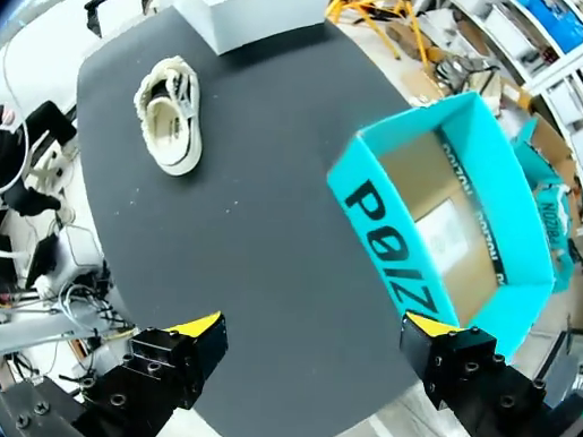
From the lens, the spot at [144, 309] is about 327 mm away.
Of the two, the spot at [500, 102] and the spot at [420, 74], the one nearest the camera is the spot at [500, 102].
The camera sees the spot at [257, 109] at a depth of 401 mm.
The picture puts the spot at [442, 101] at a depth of 259 mm.
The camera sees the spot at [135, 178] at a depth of 362 mm.
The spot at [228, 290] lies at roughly 345 mm from the camera.
